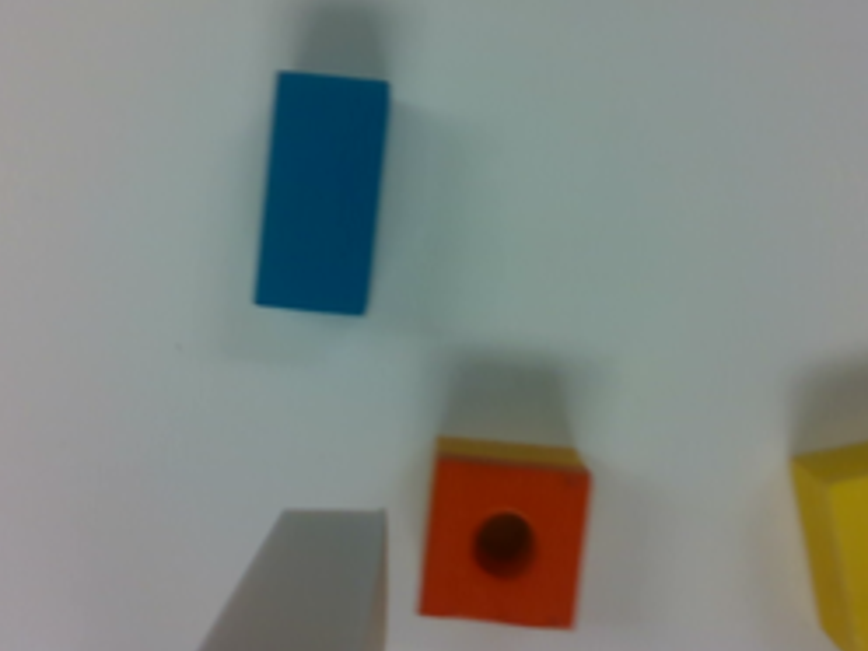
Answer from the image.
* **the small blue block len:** 59mm
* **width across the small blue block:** 27mm
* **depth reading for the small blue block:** 270mm
